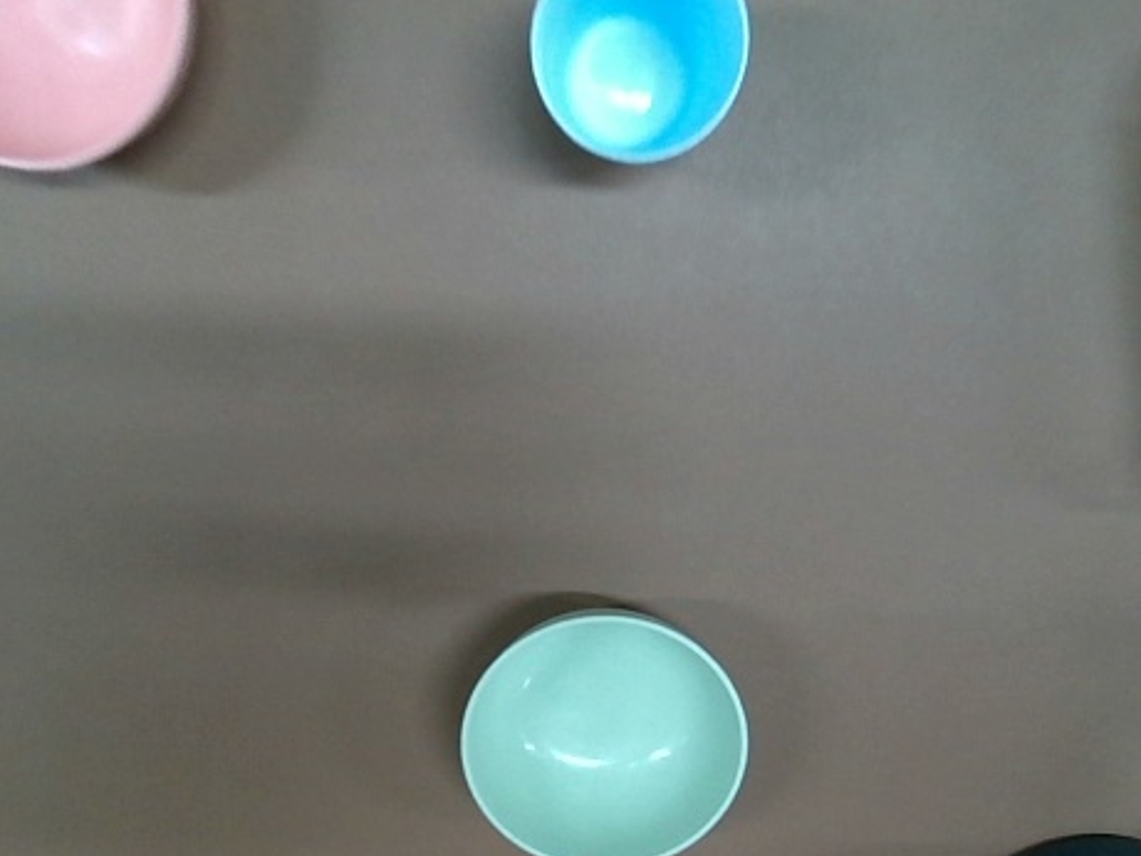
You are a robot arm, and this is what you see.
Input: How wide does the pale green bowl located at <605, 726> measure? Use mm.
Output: Approximately 133 millimeters.
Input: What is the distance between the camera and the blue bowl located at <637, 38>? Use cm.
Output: Approximately 39.8 centimeters.
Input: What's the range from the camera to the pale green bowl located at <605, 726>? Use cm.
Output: Approximately 50.0 centimeters.
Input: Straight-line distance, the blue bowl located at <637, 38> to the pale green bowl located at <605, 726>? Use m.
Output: Approximately 0.322 meters.
